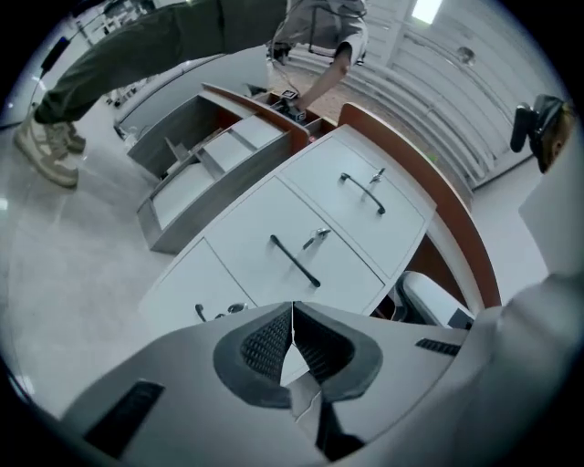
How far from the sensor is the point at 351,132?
304 millimetres

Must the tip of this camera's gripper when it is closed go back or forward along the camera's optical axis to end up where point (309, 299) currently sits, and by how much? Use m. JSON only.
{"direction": "forward", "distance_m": 0.108}

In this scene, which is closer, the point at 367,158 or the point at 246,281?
the point at 246,281

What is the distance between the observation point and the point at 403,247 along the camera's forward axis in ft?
0.769

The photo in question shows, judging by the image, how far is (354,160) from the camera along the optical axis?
28.1 cm

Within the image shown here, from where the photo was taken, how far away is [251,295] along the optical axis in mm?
221

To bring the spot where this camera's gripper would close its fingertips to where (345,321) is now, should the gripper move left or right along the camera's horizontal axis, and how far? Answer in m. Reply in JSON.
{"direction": "right", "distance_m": 0.025}

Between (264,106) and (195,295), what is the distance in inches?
28.02

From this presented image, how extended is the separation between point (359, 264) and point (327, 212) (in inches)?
4.43

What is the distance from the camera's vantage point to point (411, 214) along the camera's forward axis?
25.1cm

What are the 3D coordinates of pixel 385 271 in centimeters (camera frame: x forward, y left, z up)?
(22.5, -17.6, -7.0)

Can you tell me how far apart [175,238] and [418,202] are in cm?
78.0

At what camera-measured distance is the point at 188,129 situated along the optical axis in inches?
29.15

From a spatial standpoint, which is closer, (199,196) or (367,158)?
(367,158)

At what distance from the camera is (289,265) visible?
0.231 m

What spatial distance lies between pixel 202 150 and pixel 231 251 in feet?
1.683

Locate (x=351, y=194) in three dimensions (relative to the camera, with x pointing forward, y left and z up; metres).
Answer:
(0.261, -0.122, 0.079)

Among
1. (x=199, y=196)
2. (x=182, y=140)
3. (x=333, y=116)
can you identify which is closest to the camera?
(x=199, y=196)

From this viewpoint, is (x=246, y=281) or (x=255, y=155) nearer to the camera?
(x=246, y=281)

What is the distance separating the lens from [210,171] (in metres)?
0.442

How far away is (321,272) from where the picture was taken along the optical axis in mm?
228

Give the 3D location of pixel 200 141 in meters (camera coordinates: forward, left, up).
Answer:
(0.910, 0.762, 0.774)

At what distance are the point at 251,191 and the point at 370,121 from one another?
1.099 ft

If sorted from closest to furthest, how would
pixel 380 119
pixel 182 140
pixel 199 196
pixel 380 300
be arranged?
pixel 380 300, pixel 380 119, pixel 199 196, pixel 182 140

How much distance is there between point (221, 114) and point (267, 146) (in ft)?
1.959

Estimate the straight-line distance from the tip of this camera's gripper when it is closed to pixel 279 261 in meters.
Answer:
0.126

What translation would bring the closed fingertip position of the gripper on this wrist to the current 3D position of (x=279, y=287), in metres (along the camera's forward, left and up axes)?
(0.113, 0.027, -0.038)
